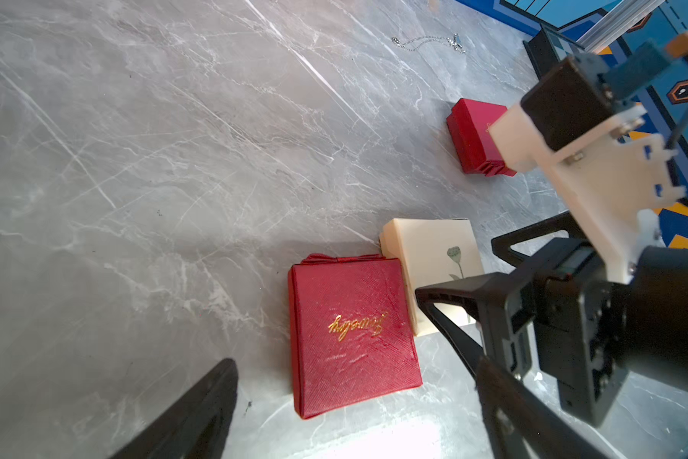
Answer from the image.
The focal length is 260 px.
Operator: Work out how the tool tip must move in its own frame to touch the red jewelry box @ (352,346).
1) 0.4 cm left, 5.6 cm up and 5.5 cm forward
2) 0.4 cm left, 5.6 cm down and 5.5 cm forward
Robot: 2
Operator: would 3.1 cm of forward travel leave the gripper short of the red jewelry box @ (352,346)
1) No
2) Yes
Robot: 2
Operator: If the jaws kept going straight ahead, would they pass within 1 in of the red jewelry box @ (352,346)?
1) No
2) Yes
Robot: 1
